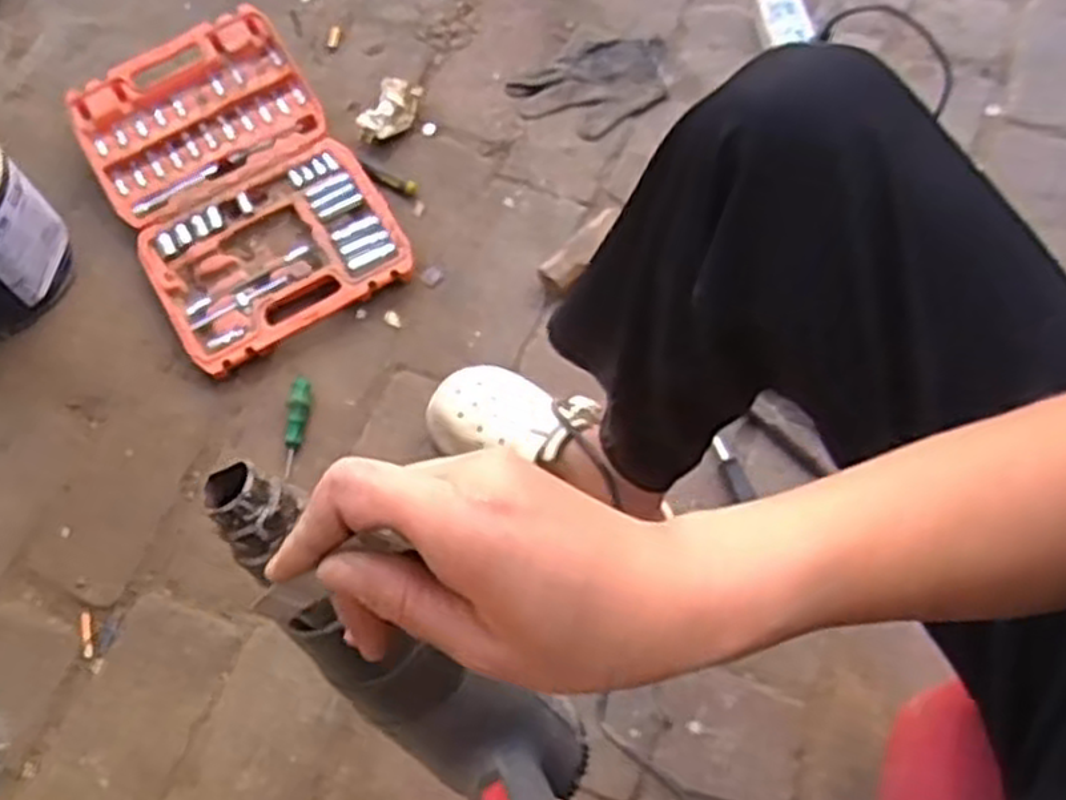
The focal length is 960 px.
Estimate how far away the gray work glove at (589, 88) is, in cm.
109.8
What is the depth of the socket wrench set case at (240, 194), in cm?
104.2
